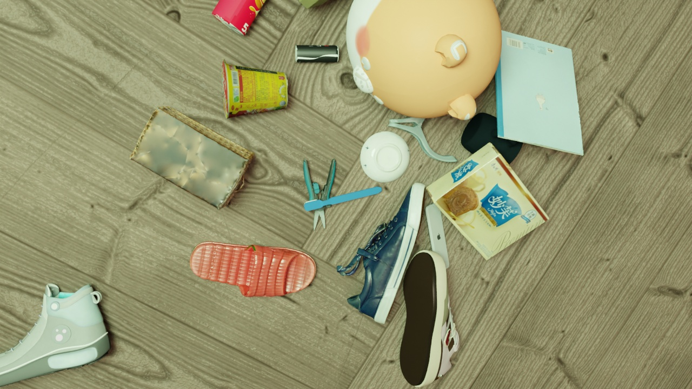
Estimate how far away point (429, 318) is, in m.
0.975
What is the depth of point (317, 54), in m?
0.926
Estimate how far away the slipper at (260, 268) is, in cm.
97.2
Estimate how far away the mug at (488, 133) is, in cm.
97.7
